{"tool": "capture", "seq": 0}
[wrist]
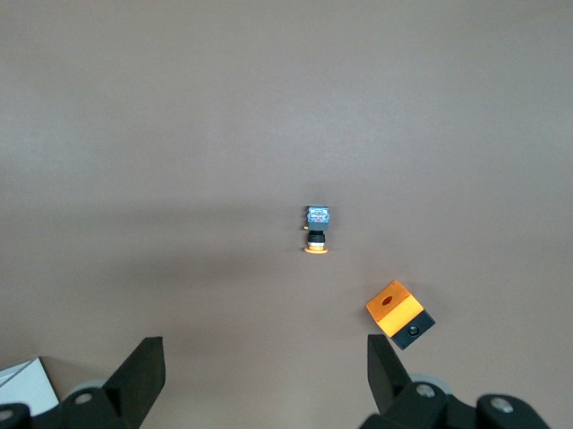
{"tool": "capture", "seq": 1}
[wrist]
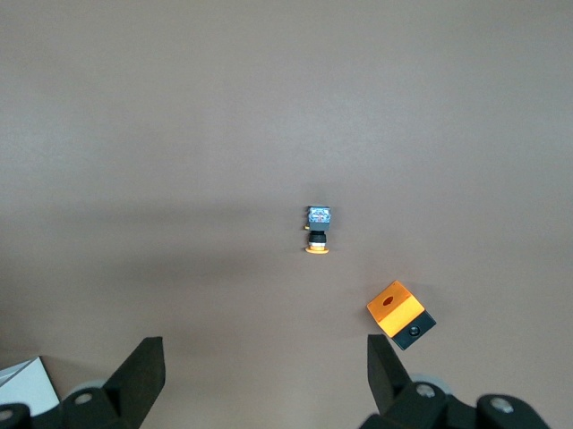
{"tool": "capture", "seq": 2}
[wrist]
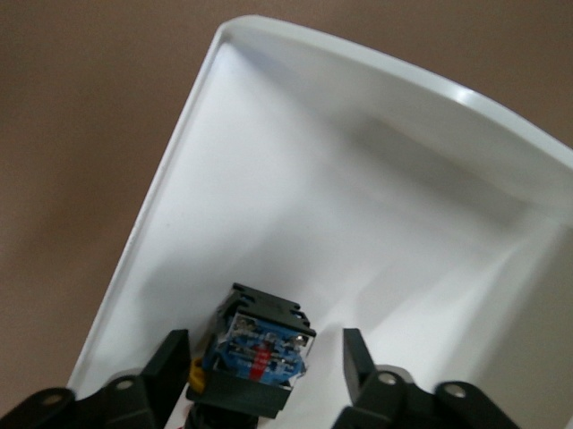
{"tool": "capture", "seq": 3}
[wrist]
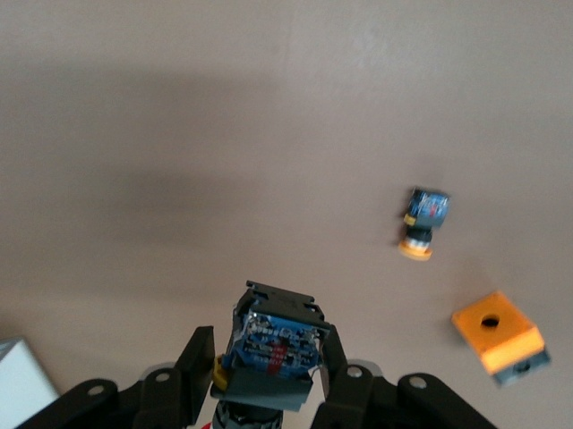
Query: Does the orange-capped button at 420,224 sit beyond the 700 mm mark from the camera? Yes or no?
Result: No.
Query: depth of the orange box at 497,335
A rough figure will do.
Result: Roughly 421 mm.
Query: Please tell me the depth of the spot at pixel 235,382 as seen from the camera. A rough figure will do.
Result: Roughly 127 mm.
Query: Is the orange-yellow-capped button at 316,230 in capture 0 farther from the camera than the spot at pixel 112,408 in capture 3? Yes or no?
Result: Yes.
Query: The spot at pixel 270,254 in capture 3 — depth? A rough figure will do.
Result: Roughly 426 mm.
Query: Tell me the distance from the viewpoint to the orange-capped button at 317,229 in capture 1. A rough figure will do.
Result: Roughly 566 mm.
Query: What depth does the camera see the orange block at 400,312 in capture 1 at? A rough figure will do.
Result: Roughly 542 mm.
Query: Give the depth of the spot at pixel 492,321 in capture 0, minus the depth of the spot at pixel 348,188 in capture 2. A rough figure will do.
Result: 473 mm.
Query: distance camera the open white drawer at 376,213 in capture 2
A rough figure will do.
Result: Roughly 159 mm.
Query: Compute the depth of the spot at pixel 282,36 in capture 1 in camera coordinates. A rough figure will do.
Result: Roughly 542 mm.
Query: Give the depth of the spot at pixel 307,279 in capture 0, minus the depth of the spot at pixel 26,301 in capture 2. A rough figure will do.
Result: 330 mm.
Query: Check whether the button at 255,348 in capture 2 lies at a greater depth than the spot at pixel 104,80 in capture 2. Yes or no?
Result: No.
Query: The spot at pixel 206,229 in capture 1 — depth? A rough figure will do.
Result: Roughly 586 mm.
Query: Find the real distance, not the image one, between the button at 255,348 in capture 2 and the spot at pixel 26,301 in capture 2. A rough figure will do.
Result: Roughly 251 mm.
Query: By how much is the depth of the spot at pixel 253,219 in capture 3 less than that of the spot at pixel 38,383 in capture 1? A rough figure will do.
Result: 179 mm.
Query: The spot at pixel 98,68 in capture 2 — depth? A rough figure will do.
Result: Roughly 247 mm.
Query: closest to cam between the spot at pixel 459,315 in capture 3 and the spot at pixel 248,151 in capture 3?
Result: The spot at pixel 248,151 in capture 3.
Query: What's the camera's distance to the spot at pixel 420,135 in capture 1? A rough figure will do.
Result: Roughly 573 mm.
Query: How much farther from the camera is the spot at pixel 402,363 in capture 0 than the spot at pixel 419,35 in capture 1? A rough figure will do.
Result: 87 mm.
